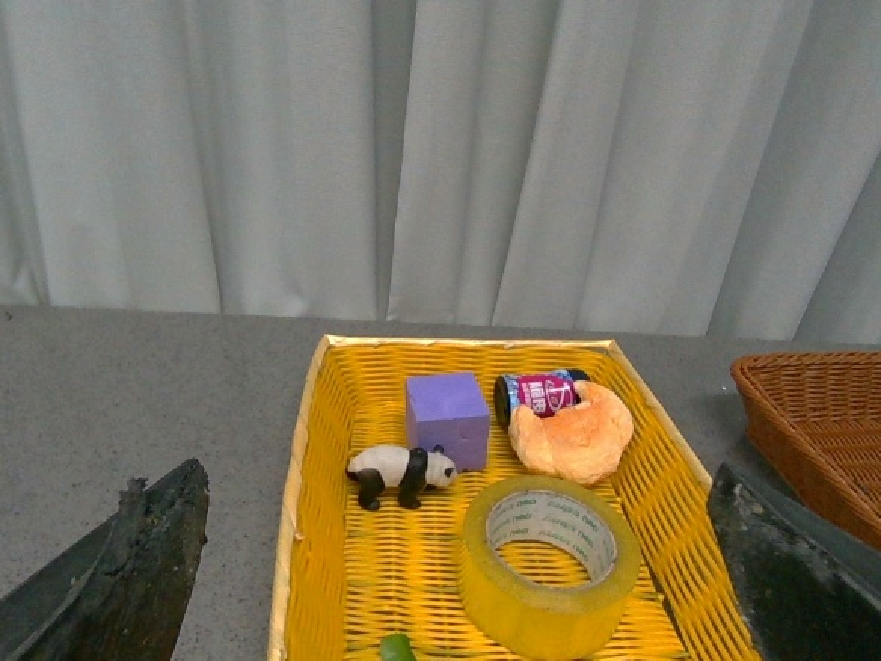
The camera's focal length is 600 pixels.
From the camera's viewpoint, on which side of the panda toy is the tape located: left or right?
right

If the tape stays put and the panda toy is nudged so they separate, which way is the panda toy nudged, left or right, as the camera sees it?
left

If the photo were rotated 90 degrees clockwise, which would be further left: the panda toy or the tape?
the tape

